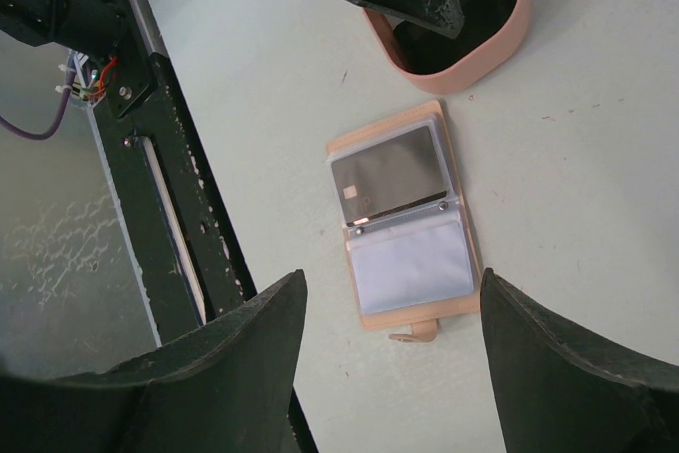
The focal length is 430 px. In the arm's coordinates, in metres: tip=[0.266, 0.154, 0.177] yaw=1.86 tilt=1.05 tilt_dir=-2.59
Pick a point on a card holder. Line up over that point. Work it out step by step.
Card holder: pixel (415, 272)
Where the gripper would land: (494, 279)
Offset right in the image ≈ -0.055 m
Offset up in the image ≈ 0.006 m
Image right, in the arm's axes = (cos(yaw), sin(yaw)) = (cos(1.86), sin(1.86)) = (-0.285, 0.958)
Image up, in the arm's axes = (-sin(yaw), cos(yaw)) = (-0.958, -0.285)
Move = offset right · image right + offset up · image up = -0.055 · (-0.285, 0.958) + 0.006 · (-0.958, -0.285) = (0.010, -0.054) m
Goal = tip + move = (0.266, 0.154) + (0.010, -0.054) = (0.276, 0.100) m
Length of the move = √(0.010² + (-0.054)²) = 0.055 m
Lined up already (within 0.02 m)? 0.055 ≥ 0.02, so no
